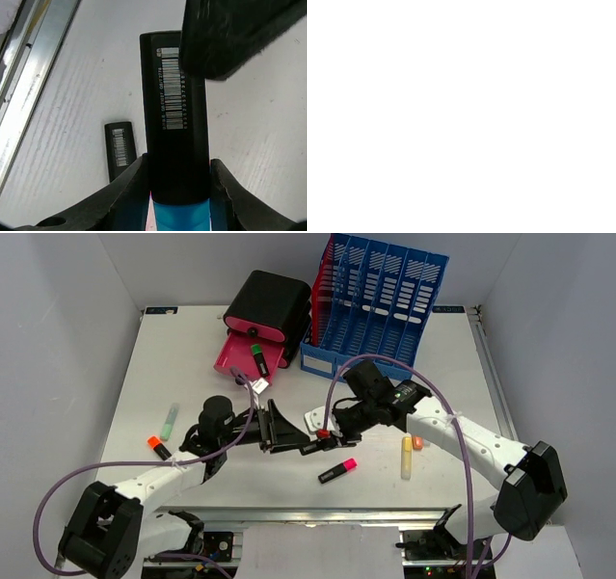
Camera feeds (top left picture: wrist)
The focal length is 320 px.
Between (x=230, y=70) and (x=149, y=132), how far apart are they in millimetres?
56

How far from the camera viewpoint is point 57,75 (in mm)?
289

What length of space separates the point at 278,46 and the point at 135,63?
143 mm

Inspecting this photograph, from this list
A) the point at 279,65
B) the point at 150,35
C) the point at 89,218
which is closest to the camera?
the point at 89,218

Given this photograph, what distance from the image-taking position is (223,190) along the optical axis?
10.1 centimetres

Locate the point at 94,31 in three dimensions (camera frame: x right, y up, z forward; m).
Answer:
(-0.051, 0.074, 0.292)

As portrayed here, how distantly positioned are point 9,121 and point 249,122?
8.64 inches

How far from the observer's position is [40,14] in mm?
297

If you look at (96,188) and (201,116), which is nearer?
(201,116)

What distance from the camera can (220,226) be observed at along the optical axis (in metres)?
0.11

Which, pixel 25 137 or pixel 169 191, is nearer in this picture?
pixel 169 191

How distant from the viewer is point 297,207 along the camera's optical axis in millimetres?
307

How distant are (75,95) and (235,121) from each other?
151mm

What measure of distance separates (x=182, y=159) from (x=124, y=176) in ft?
0.09

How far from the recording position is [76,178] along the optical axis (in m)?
0.29

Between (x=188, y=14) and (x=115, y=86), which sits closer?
(x=188, y=14)

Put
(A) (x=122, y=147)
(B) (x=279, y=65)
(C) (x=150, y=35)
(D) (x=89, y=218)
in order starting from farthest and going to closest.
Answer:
(B) (x=279, y=65) > (A) (x=122, y=147) > (C) (x=150, y=35) > (D) (x=89, y=218)

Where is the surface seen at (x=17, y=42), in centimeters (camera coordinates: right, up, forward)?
(-11.8, 6.3, 29.3)

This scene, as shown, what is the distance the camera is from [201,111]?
130 mm

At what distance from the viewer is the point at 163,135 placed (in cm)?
13.1

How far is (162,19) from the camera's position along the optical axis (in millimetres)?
296

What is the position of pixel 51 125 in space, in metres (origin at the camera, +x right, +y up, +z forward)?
(-0.088, -0.010, 0.288)
